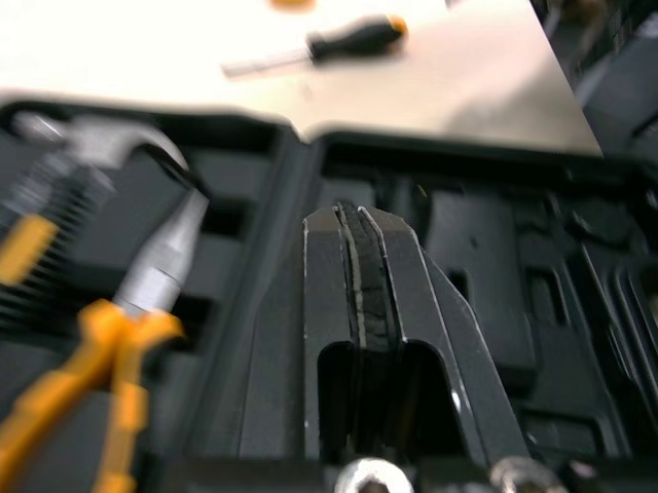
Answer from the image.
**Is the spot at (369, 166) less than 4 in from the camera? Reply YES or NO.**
NO

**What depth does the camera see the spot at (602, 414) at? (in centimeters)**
14.6 cm

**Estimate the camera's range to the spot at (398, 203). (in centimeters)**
21.1 cm

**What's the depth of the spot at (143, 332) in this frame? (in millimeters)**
151 mm

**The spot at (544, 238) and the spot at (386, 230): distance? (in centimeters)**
15.9 cm

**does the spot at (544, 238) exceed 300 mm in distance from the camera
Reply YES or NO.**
NO

